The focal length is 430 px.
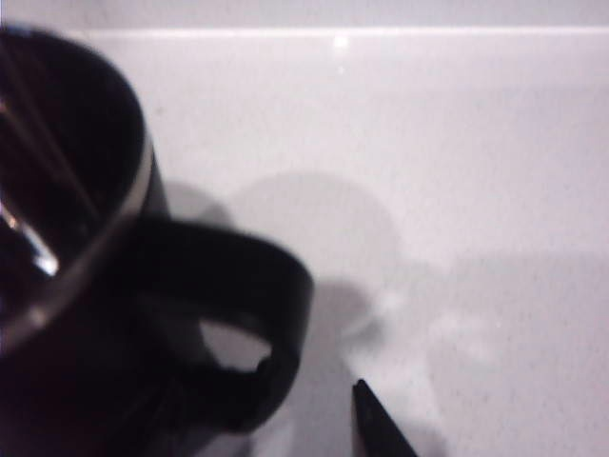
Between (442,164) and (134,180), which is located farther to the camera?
(442,164)

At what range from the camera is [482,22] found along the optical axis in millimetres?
334

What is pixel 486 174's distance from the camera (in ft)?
0.792

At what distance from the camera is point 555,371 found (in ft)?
0.567

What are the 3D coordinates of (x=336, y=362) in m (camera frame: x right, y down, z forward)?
(0.010, 0.053, 0.169)

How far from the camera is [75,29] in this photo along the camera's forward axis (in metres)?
0.292

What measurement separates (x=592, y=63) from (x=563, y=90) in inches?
2.16

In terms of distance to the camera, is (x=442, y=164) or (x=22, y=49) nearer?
(x=22, y=49)

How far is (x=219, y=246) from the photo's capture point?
0.079 m

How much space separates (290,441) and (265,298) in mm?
98

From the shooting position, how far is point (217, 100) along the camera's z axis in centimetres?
26.5

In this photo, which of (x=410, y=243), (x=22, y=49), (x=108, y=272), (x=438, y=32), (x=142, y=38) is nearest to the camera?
(x=108, y=272)

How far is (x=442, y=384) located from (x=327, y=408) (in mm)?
45

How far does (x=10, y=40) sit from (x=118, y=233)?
0.222ft

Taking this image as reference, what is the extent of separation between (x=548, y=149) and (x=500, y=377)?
15.3 centimetres

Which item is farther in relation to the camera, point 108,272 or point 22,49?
point 22,49

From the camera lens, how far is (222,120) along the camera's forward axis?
0.254m

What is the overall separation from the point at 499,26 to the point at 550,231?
200 millimetres

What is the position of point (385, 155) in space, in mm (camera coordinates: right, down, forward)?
(43, -40, 245)

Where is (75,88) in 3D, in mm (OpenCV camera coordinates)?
(-55, -33, 102)

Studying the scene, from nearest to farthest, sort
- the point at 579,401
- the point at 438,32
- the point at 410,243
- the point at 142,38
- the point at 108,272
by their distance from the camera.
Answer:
the point at 108,272 → the point at 579,401 → the point at 410,243 → the point at 142,38 → the point at 438,32

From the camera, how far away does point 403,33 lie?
0.328m

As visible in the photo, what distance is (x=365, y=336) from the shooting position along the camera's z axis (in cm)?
17.6
